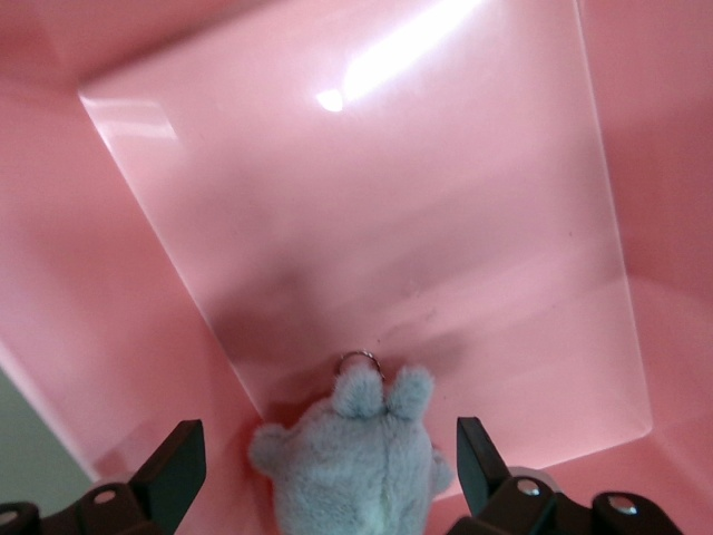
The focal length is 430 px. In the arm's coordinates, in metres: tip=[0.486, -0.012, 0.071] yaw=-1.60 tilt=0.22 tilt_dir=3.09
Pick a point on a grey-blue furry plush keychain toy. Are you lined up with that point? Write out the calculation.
Grey-blue furry plush keychain toy: pixel (358, 468)
Going straight down, the gripper lands at: (338, 329)
Offset right in the image ≈ 0.010 m
Offset up in the image ≈ -0.043 m
Image right, in the arm's axes = (cos(yaw), sin(yaw)) = (cos(-1.60), sin(-1.60)) = (-0.029, -1.000)
Image up, in the arm's axes = (-sin(yaw), cos(yaw)) = (1.000, -0.029)
Move = offset right × image right + offset up × image up = 0.010 × (-0.029, -1.000) + (-0.043) × (1.000, -0.029) = (-0.043, -0.009) m
Goal = tip + move = (0.486, -0.012) + (-0.043, -0.009) = (0.443, -0.021) m
Distance to move = √((-0.043)² + (-0.009)²) = 0.044 m
Lined up (within 0.02 m)? 0.044 ≥ 0.02, so no
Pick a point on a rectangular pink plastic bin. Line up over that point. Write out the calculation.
Rectangular pink plastic bin: pixel (253, 190)
Going straight down, the gripper lands at: (338, 329)
Offset right in the image ≈ -0.039 m
Offset up in the image ≈ 0.078 m
Image right, in the arm's axes = (cos(yaw), sin(yaw)) = (cos(-1.60), sin(-1.60)) = (-0.029, -1.000)
Image up, in the arm's axes = (-sin(yaw), cos(yaw)) = (1.000, -0.029)
Move = offset right × image right + offset up × image up = -0.039 × (-0.029, -1.000) + 0.078 × (1.000, -0.029) = (0.079, 0.037) m
Goal = tip + move = (0.486, -0.012) + (0.079, 0.037) = (0.565, 0.025) m
Distance to move = √(0.079² + 0.037²) = 0.087 m
Already lined up (within 0.02 m)? 0.087 ≥ 0.02, so no
